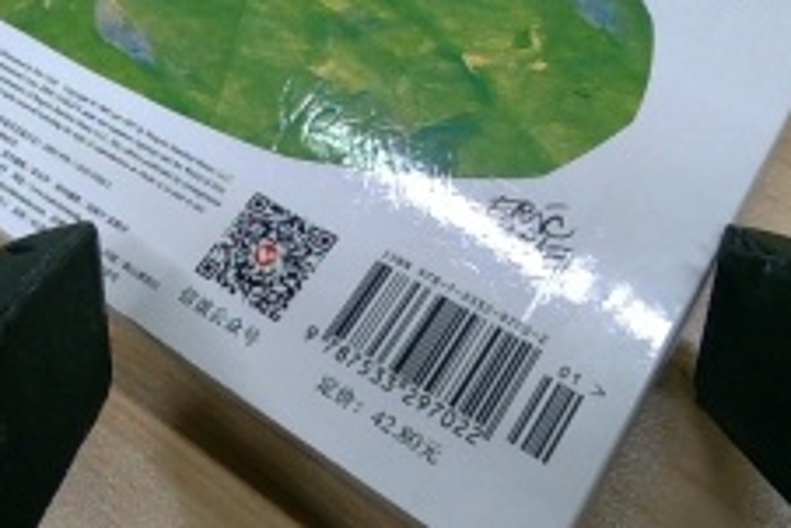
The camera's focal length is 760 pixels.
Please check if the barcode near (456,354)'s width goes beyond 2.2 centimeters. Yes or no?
No
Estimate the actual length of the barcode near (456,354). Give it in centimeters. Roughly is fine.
About 2 centimeters.
